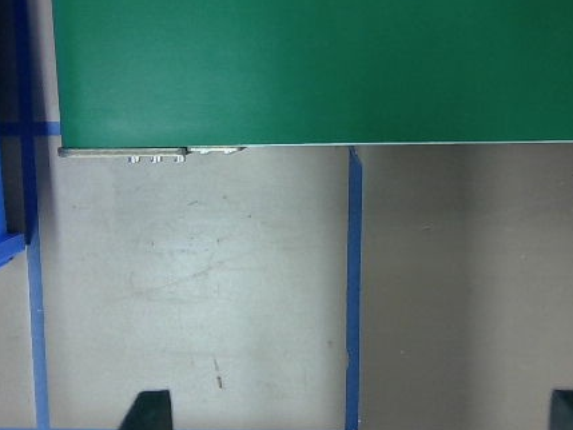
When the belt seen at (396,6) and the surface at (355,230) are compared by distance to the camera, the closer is the belt seen at (396,6).
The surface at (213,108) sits thirty-eight centimetres from the camera.
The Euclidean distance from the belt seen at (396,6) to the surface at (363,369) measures twenty-seven centimetres.
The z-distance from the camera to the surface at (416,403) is forty-eight centimetres.
